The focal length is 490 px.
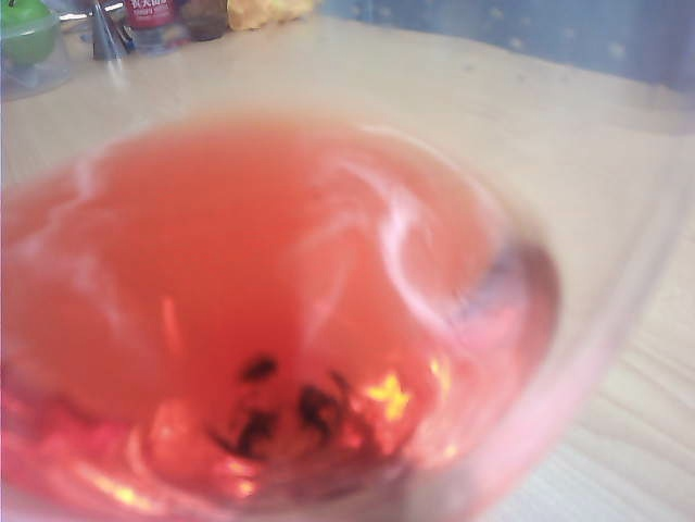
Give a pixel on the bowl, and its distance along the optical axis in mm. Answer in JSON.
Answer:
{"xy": [273, 327], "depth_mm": 241}

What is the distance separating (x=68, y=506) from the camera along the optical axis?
6.84 inches

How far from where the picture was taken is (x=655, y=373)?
9.45 inches

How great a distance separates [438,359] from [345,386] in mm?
47

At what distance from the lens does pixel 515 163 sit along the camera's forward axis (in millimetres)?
409

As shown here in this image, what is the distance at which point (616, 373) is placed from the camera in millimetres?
240

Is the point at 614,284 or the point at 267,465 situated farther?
the point at 614,284

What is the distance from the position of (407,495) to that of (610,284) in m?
0.18

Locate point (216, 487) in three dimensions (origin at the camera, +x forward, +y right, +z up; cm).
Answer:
(17.8, -4.9, -8.2)

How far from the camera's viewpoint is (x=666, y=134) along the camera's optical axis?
0.45 m

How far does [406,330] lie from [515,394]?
5.7cm

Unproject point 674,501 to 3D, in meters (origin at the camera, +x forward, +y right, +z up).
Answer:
(0.188, 0.123, -0.092)

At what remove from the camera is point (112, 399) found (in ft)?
0.68

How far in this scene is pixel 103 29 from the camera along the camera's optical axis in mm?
584

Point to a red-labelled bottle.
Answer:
(153,14)

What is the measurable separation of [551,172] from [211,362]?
0.30 metres

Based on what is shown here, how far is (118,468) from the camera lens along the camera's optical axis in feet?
0.60

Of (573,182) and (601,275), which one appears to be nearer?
(601,275)
